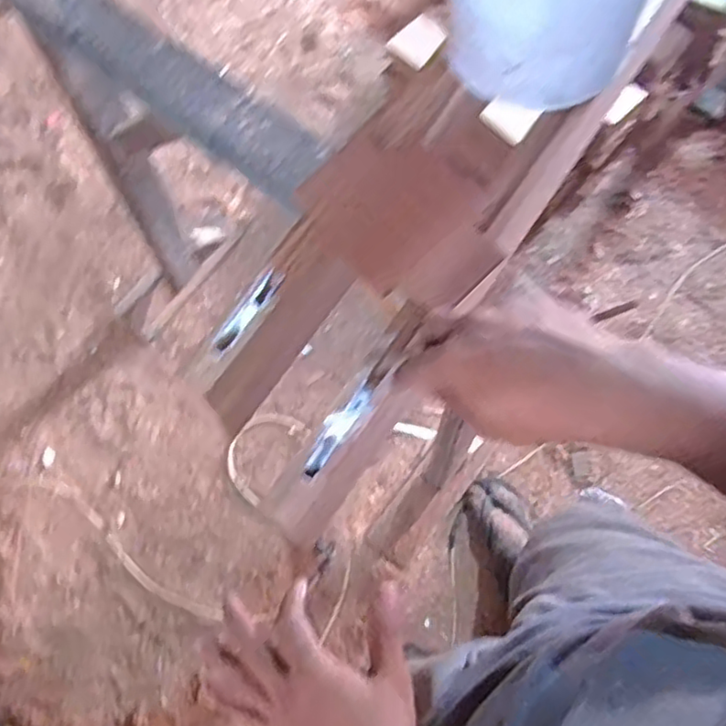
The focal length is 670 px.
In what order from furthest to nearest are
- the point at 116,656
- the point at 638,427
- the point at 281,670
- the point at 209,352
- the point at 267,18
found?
1. the point at 267,18
2. the point at 116,656
3. the point at 209,352
4. the point at 281,670
5. the point at 638,427

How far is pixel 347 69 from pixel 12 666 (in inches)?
63.16

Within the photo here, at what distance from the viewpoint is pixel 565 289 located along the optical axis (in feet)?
5.071

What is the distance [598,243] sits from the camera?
164.5cm

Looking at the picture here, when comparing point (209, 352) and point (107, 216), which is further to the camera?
point (107, 216)

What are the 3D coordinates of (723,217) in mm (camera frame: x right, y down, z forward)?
(838, -327, 1616)

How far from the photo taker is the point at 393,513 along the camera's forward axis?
137.4 centimetres

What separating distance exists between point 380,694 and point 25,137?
5.727ft

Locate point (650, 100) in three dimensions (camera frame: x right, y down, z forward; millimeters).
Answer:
(640, -571, 1582)

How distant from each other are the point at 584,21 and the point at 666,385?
0.344 m

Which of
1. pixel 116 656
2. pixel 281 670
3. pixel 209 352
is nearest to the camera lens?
pixel 281 670

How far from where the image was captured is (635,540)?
0.675 metres

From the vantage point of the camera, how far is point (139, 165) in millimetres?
1162

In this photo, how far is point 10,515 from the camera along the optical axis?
137.5 centimetres

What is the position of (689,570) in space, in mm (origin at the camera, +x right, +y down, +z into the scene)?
(283, 181, 562)

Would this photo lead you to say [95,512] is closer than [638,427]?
No

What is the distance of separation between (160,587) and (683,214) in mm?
1447

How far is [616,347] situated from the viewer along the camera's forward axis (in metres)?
0.384

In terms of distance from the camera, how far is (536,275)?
157.9cm

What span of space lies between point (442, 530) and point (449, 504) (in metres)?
0.055

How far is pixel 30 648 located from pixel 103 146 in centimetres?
93.8

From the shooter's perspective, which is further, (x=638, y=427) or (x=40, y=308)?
(x=40, y=308)

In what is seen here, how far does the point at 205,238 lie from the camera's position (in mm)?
1505
